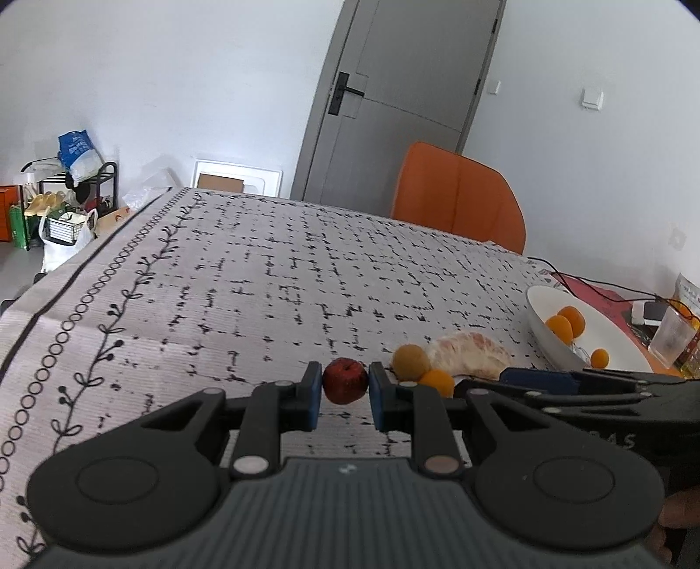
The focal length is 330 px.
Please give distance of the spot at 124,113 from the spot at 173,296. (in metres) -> 1.726 meters
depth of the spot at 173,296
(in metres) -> 0.216 meters
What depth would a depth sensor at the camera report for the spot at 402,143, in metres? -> 1.623 meters
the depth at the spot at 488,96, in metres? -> 1.442 meters
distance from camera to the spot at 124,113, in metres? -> 1.216 meters
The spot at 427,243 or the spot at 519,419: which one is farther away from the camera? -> The spot at 427,243
